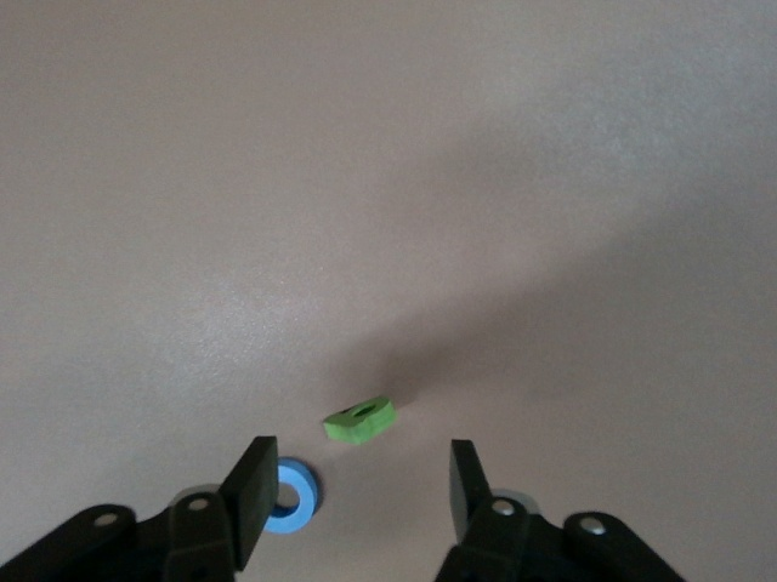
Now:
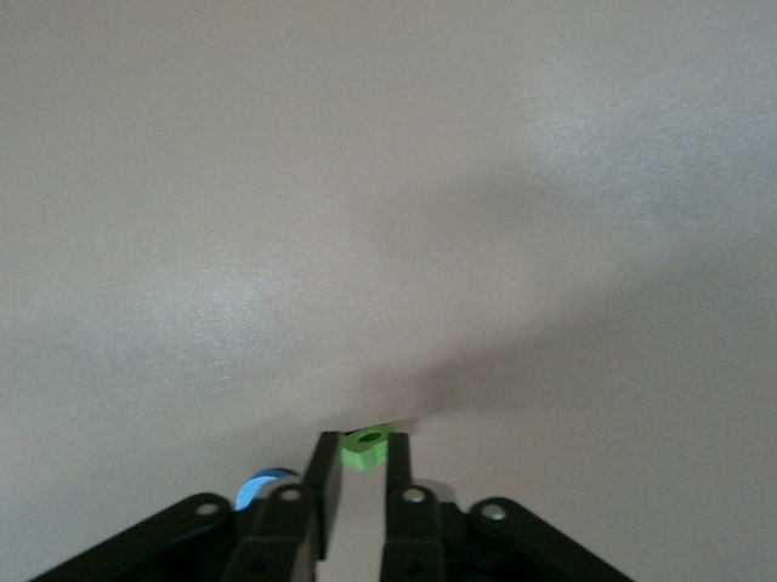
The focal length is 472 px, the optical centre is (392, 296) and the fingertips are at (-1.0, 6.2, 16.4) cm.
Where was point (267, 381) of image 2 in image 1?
[257, 372]
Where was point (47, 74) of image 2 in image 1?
out of view
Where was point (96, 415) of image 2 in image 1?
[95, 431]
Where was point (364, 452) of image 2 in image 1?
[358, 425]
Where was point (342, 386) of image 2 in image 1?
[332, 365]
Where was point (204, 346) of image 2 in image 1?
[189, 346]
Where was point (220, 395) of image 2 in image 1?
[212, 393]
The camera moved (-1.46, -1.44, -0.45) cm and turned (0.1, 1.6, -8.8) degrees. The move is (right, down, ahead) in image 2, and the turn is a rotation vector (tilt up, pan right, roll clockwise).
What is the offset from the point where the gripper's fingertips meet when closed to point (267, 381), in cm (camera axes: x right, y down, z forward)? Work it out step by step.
In image 1: (257, 372)
Lens distortion: small
Corrected for the turn = (257, 372) rotated by (-0.1, -1.6, 8.8) degrees = (232, 351)
Parallax in x = 232 − 267 = -35 px
Pixels from centre = 232 − 392 = -160 px
Depth = (focal length × move right − pixels from centre × move ahead) / parallax = (472 × (-1.46) − (-160) × (-0.45)) / (-35) = (-689.12 − 72) / (-35) = -761.12 / (-35) = 21.7 cm
Right of the camera = (x − centre x) × depth / focal length = (267 − 392) × 21.7 / 472 = -5.7 cm
Down from the camera = (y − centre y) × depth / focal length = (381 − 296) × 21.7 / 472 = 3.9 cm
Offset = (right, down, depth) − fingertips = (-5.7, 3.9, 21.7) − (-1.0, 6.2, 16.4) = (-4.7, -2.3, 5.3) cm
Between the fingers? no
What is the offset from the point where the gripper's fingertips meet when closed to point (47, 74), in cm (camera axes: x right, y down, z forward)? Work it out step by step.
In image 1: out of view, so can't triangulate
Depth ≈ 20.9 cm
Right of the camera = (x − centre x) × depth / focal length = (47 − 392) × 20.9 / 472 = -15.3 cm
Down from the camera = (y − centre y) × depth / focal length = (74 − 296) × 20.9 / 472 = -9.8 cm
Offset = (right, down, depth) − fingertips = (-15.3, -9.8, 20.9) − (-1.0, 6.2, 16.4) = (-14.3, -16.0, 4.5) cm
Between the fingers? no
